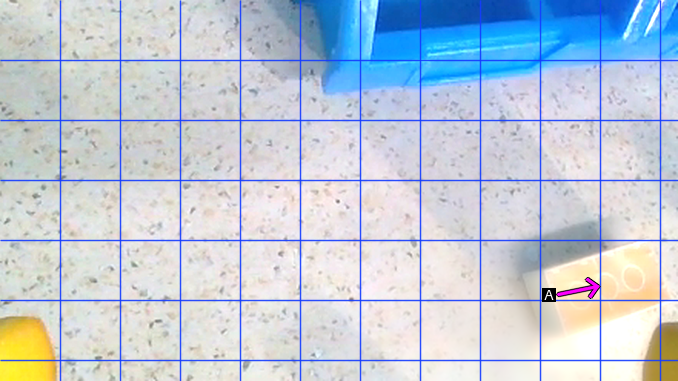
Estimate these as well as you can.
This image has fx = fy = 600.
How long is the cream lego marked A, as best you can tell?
6.6 centimeters

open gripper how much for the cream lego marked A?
3.2 centimeters

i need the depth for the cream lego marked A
28.2 centimeters

